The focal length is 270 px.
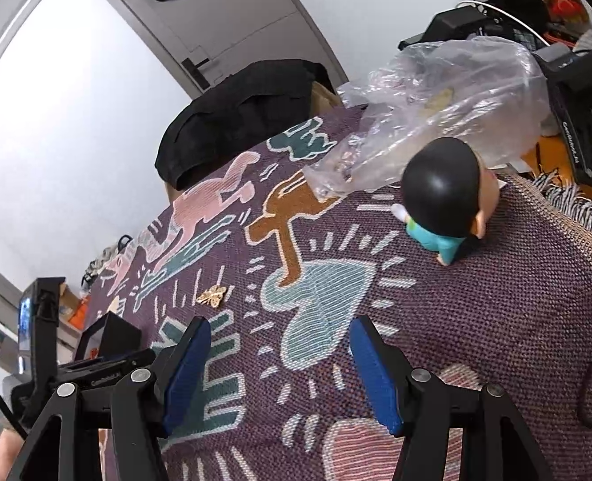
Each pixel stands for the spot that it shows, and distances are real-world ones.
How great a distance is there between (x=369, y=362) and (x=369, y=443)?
0.084m

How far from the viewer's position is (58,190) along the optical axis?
56.37 inches

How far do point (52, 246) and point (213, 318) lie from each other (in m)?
2.402

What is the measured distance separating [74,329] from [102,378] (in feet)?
9.481

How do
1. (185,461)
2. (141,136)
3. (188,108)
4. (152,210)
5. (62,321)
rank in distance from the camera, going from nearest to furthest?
(185,461), (188,108), (141,136), (152,210), (62,321)

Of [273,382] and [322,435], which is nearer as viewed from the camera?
[322,435]

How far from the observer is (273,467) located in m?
0.141

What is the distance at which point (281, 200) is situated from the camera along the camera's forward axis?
360 millimetres

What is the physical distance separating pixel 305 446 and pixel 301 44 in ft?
5.882

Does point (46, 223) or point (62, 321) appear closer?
point (46, 223)

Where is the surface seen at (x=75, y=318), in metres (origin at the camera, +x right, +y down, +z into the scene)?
(-2.152, 0.752, 1.957)

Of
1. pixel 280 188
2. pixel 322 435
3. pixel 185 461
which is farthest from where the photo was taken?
pixel 280 188

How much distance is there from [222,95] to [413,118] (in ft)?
1.858

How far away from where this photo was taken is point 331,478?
12.0 centimetres

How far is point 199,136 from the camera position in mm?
623

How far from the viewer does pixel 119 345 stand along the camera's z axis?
28.6 cm

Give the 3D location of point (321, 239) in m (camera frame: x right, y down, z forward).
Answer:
(0.025, -0.001, 0.274)

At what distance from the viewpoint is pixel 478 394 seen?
6.5 centimetres

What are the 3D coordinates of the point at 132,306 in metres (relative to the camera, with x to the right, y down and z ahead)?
(-0.285, 0.113, 0.407)

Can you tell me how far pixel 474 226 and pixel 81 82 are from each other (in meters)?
1.990

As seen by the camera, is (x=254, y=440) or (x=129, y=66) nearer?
(x=254, y=440)

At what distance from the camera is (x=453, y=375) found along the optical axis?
13.0 cm

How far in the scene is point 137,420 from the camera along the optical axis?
0.166 feet
